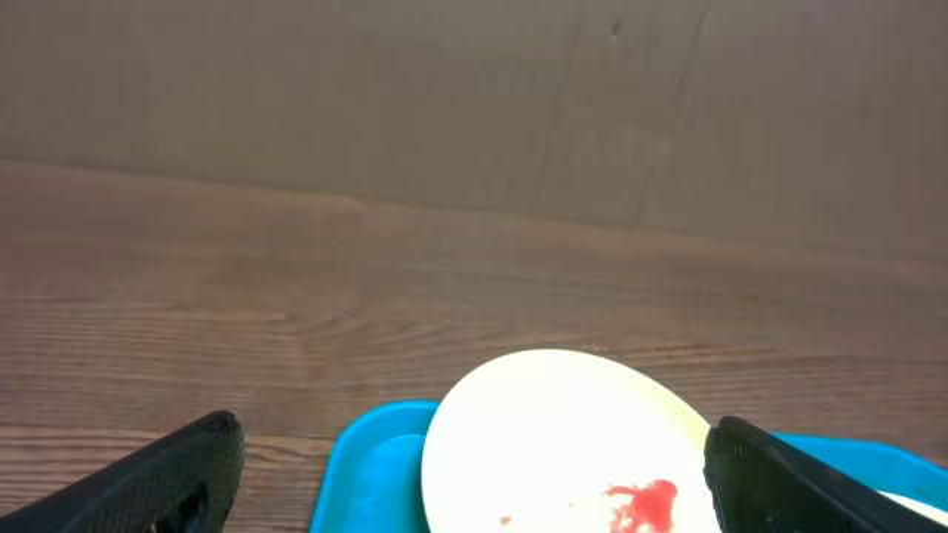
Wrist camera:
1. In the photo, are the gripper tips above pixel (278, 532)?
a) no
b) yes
b
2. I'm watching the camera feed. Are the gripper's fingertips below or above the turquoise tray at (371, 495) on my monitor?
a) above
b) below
a
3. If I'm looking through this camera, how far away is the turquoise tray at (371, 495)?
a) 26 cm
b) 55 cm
a
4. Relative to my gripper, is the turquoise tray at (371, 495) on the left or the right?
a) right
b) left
b
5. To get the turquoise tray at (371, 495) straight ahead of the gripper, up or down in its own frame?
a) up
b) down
b
